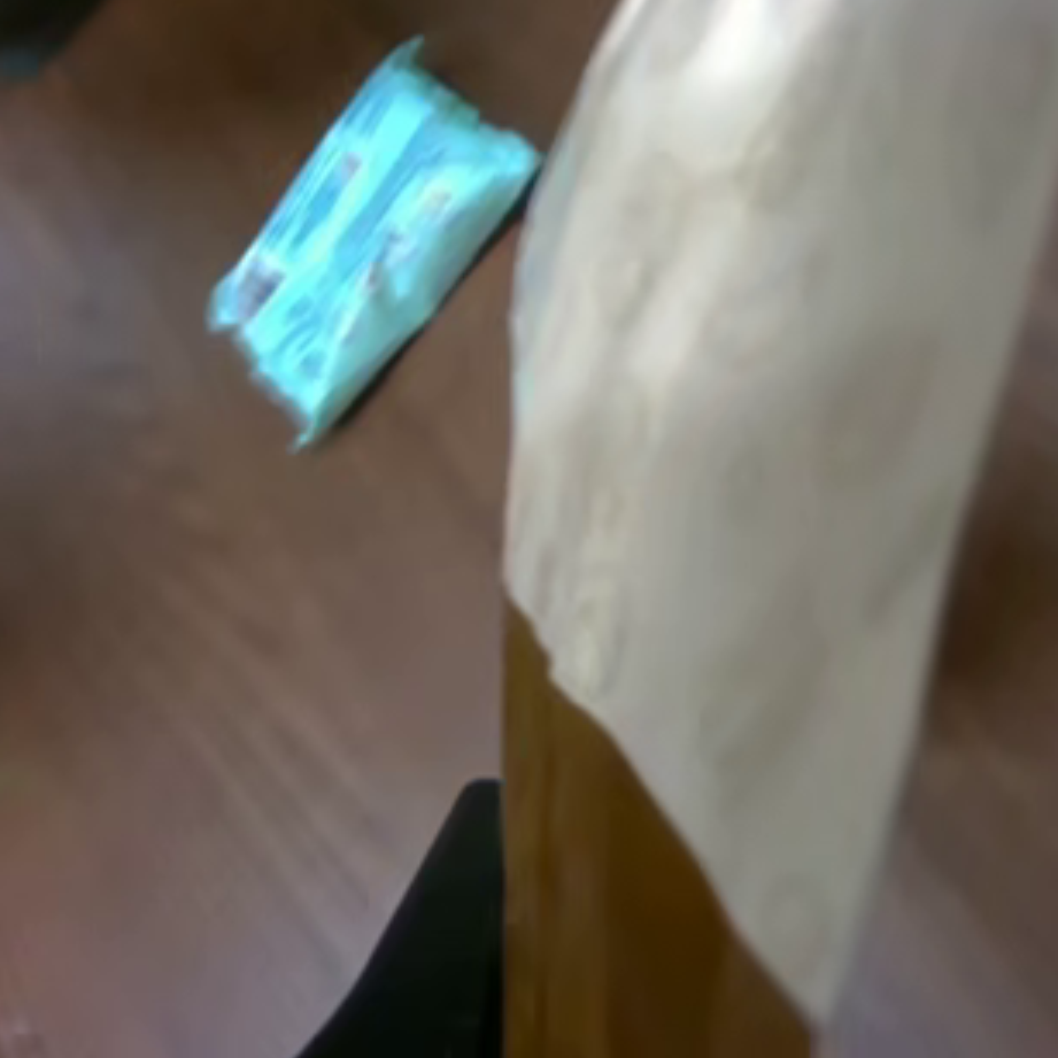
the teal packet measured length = 0.120m
